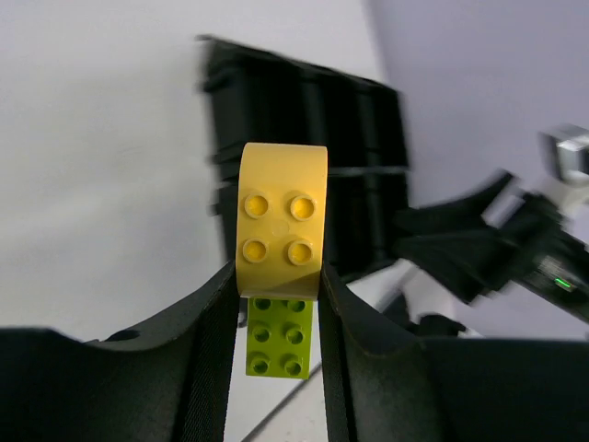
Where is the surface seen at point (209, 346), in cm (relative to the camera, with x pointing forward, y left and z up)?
(9.3, 2.2, -3.2)

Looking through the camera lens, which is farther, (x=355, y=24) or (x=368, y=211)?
(x=355, y=24)

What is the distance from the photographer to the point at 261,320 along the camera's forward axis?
16.6 centimetres

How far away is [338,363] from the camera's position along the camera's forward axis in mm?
80

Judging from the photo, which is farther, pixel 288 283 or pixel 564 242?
pixel 564 242

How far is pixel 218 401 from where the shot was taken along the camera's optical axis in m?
0.105

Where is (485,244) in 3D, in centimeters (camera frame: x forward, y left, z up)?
(29.6, -15.9, -1.7)

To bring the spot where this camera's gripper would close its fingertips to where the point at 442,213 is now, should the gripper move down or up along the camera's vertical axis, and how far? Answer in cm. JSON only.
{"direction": "up", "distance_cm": 2.8}

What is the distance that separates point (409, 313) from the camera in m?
0.758

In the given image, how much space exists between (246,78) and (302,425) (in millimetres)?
509

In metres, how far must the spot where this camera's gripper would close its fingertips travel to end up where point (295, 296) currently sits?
0.016

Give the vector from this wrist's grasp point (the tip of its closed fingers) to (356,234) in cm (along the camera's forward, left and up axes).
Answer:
(43.3, -10.8, 0.0)

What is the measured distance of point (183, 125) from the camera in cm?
42.8

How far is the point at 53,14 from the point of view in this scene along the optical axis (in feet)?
1.115

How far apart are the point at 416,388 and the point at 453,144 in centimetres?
78.9

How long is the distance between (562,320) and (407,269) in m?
0.333

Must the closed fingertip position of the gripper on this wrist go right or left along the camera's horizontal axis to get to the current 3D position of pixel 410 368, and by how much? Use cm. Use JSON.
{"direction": "right", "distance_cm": 1.9}

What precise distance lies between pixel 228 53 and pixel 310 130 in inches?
5.31

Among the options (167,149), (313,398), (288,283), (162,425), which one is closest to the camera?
(162,425)

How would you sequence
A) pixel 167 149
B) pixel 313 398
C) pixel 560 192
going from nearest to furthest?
pixel 560 192, pixel 167 149, pixel 313 398

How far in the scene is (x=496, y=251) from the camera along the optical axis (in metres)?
0.295

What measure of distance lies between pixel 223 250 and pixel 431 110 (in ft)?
1.780

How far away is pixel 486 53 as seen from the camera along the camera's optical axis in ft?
2.097

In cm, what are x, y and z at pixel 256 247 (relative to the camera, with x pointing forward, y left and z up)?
(13.2, 1.4, -0.9)

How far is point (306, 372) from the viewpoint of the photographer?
17.4cm

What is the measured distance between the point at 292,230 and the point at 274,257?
0.012m
